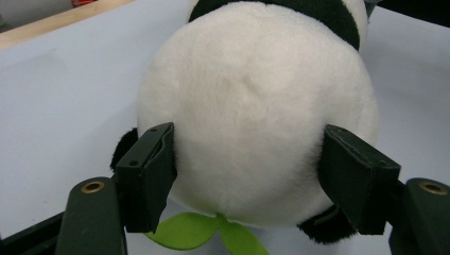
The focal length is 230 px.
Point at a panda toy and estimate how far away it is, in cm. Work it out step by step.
Position in the image: (257, 77)
Endpoints: (138, 121), (377, 121)
Span in the image = 377 - 138 = 239 px
Physical span ~ 11.5 cm
Distance = focal length * physical span / span in the image = 230 * 11.5 / 239 = 11.1 cm
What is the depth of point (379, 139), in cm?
21.8
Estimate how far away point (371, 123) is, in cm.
10.7
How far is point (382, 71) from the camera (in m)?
0.292
